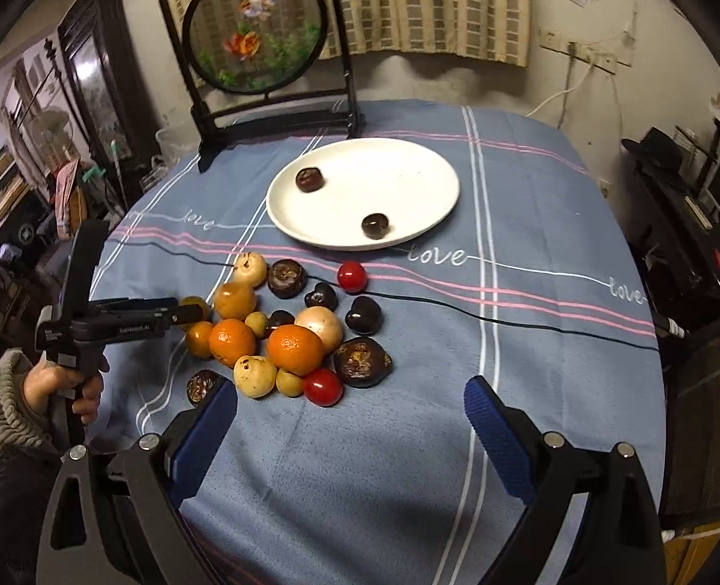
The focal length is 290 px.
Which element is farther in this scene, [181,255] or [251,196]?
[251,196]

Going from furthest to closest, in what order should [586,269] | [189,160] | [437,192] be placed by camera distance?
[189,160], [437,192], [586,269]

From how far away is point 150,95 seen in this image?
1.035 m

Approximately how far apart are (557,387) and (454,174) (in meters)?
0.287

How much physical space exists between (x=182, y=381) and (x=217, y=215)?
27.6 centimetres

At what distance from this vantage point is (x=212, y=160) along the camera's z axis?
0.554 meters

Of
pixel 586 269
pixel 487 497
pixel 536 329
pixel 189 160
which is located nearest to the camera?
pixel 487 497

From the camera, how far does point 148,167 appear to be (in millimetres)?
1201

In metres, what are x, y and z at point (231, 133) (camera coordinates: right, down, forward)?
(-0.289, -0.365, 0.545)

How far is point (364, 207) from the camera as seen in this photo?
0.374 meters

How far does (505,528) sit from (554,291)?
0.761 ft

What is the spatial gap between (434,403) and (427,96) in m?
1.148

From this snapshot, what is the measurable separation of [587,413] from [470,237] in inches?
9.05

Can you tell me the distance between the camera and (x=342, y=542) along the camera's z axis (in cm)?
16.0

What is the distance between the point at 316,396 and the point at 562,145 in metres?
0.637

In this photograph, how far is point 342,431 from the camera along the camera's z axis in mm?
218

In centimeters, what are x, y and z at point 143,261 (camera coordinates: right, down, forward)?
(-34.8, -5.3, 37.2)

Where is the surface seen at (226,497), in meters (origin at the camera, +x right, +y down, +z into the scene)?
(-0.111, 0.172, 0.181)

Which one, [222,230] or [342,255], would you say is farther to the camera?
[222,230]

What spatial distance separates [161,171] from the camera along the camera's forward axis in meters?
1.114

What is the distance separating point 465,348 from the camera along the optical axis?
241mm

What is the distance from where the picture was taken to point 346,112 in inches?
18.89

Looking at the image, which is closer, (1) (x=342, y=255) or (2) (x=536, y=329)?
(2) (x=536, y=329)
